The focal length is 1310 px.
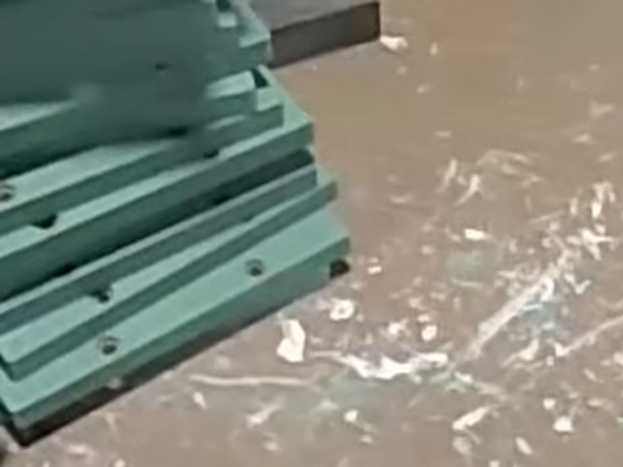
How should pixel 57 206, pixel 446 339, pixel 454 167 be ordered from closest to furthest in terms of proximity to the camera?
pixel 57 206 → pixel 446 339 → pixel 454 167

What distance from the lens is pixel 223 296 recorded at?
0.532 meters

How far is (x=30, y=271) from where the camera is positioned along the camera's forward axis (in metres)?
0.492

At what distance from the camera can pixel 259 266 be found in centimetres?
53.6

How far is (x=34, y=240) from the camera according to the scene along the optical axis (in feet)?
1.592

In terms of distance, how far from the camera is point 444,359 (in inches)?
20.87

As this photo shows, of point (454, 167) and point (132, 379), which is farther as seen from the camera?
point (454, 167)

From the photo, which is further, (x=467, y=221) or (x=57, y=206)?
(x=467, y=221)

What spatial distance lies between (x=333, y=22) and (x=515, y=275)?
0.561ft

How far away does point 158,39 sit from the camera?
1.578 ft

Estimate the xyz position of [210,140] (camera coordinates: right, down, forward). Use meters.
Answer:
(-0.037, -0.035, 0.502)

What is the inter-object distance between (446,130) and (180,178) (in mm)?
163

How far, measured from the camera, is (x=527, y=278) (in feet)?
1.828

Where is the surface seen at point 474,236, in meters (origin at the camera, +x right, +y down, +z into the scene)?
(0.072, 0.001, 0.576)

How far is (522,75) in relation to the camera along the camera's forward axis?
645mm

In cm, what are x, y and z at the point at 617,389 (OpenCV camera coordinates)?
(12.2, 6.2, 51.3)

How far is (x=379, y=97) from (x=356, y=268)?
0.109 meters

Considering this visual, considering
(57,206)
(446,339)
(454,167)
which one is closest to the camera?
(57,206)

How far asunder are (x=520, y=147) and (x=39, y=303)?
0.237 metres

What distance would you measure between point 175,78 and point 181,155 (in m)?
0.030

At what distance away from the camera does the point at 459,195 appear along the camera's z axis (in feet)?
1.943

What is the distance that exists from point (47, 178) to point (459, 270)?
177mm

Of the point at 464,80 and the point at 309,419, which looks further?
the point at 464,80
